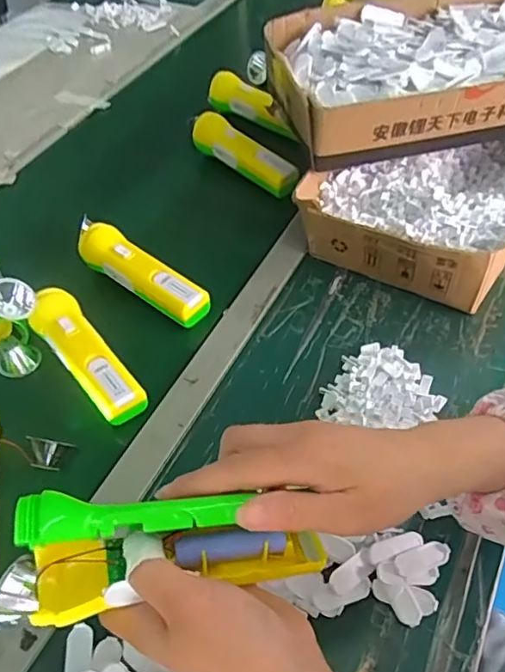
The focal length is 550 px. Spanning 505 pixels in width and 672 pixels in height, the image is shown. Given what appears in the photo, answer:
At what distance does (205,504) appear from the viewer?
28.4cm

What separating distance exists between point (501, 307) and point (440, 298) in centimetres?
6.9

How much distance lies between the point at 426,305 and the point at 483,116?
0.741ft

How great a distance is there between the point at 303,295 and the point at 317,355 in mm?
90

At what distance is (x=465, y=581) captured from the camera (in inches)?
15.80

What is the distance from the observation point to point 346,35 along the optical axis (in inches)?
29.77

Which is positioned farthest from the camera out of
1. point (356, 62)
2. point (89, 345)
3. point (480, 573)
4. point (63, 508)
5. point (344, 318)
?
point (356, 62)

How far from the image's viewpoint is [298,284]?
2.134ft

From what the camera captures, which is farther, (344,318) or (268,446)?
(344,318)

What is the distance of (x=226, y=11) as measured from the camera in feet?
4.178

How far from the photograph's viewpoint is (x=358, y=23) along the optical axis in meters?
0.772

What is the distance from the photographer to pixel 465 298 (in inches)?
23.50

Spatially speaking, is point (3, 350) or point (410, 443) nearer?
point (410, 443)

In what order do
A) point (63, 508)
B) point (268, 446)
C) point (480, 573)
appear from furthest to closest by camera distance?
point (480, 573) > point (268, 446) > point (63, 508)

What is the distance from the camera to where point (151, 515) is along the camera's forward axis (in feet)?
0.905

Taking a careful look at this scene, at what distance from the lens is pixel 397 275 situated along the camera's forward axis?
24.52 inches

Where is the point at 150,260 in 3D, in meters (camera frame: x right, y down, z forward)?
(-0.111, -0.076, 0.643)

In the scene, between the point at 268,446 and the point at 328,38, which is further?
the point at 328,38

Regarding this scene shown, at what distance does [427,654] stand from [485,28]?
0.748 m

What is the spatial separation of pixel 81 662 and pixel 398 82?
0.654 meters

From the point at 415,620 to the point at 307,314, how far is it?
0.342 metres

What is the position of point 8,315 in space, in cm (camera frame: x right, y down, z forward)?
(-24.2, -1.3, 58.0)

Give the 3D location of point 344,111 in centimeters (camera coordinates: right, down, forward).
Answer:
(10.0, -22.9, 63.0)
